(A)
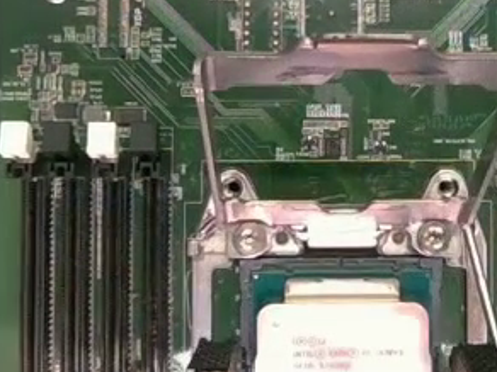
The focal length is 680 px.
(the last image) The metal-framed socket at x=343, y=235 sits 17.1cm from the camera.
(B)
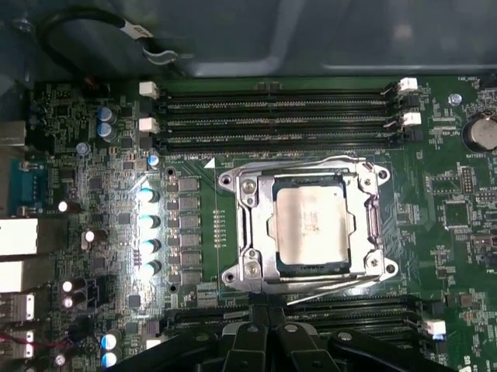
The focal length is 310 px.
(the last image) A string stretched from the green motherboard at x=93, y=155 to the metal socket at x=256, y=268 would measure 11.6cm.
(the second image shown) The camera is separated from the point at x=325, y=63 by 18.0cm.
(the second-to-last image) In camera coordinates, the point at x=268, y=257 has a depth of 17.4cm.
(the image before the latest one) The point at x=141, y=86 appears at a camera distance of 17.8cm.
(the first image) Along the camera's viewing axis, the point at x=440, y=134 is 17.4cm out.
